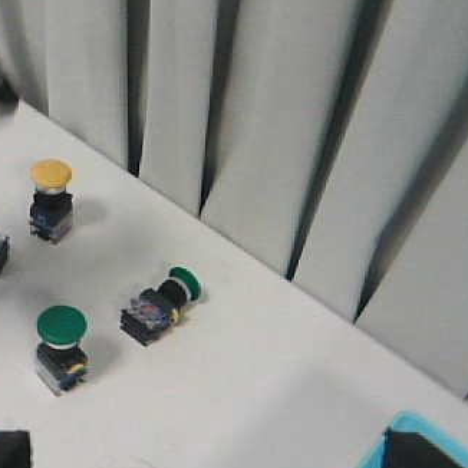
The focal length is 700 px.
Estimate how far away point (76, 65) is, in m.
0.744
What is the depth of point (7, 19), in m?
0.791
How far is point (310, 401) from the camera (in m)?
0.639
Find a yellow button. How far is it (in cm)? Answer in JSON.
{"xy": [52, 174], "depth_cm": 65.9}
